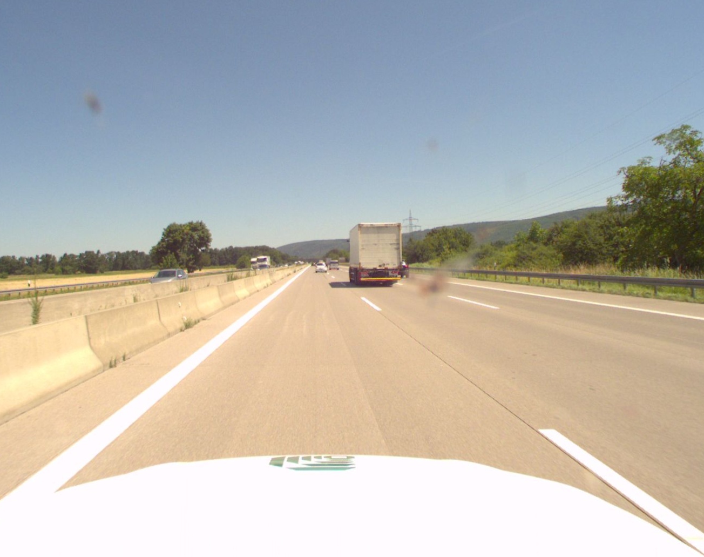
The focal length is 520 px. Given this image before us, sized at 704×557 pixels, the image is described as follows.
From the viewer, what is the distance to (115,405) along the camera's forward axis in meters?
5.58

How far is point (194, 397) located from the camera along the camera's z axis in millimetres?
5948

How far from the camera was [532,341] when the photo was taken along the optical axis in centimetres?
1004

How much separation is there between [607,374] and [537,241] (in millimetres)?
53555

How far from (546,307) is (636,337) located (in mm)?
6522

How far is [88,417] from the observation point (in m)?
5.14

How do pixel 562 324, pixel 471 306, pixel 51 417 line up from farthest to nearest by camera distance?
1. pixel 471 306
2. pixel 562 324
3. pixel 51 417

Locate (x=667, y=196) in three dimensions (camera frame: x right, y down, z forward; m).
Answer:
(18.32, -4.80, 32.56)

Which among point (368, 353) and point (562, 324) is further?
point (562, 324)

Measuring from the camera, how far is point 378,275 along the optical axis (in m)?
31.1

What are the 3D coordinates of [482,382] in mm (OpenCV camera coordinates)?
(1575, 1261, 6762)

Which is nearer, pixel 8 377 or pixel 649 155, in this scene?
pixel 8 377

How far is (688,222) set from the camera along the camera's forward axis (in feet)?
105

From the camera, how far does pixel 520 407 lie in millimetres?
5654

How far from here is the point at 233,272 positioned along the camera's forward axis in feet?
111

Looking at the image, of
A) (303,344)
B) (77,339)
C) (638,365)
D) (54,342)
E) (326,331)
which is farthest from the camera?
(326,331)

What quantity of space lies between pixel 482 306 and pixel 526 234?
142 feet

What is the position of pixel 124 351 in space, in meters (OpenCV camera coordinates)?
(-3.74, 1.18, 8.28)

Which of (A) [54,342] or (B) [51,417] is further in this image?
(A) [54,342]

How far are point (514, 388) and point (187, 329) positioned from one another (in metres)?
8.18

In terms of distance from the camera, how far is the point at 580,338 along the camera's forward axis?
10.3m

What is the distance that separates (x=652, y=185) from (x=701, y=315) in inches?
798

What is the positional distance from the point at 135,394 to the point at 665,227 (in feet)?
117
